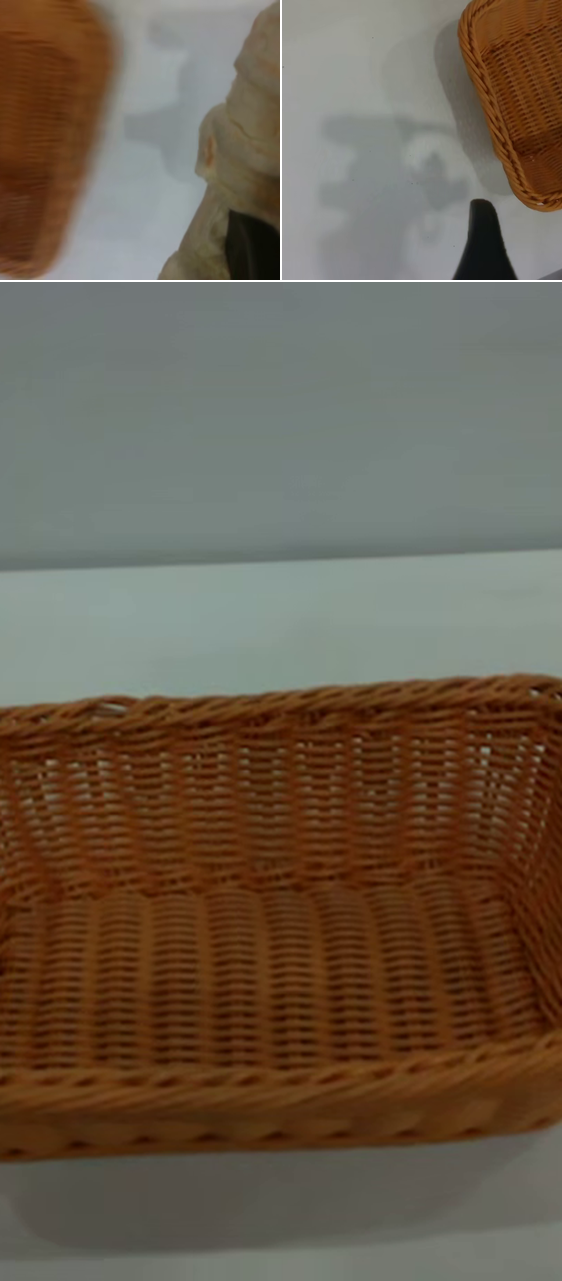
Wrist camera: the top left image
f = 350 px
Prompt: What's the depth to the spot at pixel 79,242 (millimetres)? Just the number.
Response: 340

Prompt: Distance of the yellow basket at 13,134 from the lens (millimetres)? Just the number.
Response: 307

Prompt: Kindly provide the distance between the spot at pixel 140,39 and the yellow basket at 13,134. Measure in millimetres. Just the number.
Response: 136

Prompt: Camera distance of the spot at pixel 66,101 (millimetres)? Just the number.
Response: 302

